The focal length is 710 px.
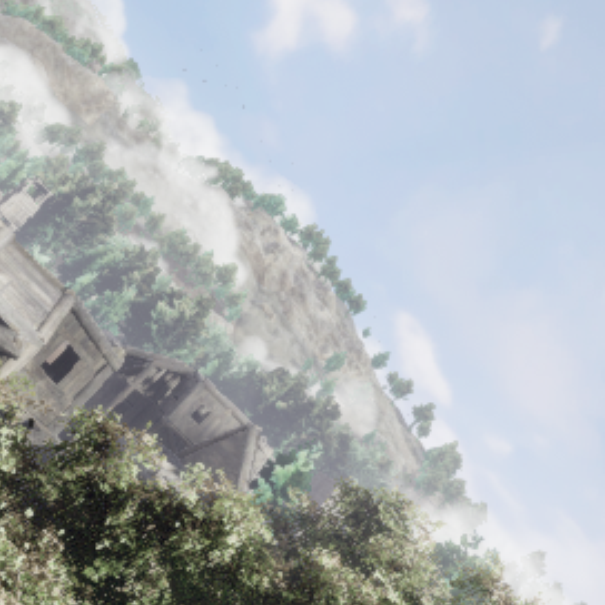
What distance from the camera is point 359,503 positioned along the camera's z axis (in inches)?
730

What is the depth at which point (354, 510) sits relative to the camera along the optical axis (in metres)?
19.1

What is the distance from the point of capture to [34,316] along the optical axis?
17.8 metres

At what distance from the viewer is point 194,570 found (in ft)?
33.8

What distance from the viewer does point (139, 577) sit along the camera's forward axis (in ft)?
32.4

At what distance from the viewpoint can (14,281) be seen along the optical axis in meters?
18.0

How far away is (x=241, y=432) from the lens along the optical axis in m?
29.4

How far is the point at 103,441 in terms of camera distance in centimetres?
973

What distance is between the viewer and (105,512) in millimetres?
10334
